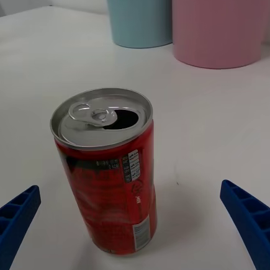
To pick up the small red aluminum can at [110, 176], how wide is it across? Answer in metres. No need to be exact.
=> 0.05
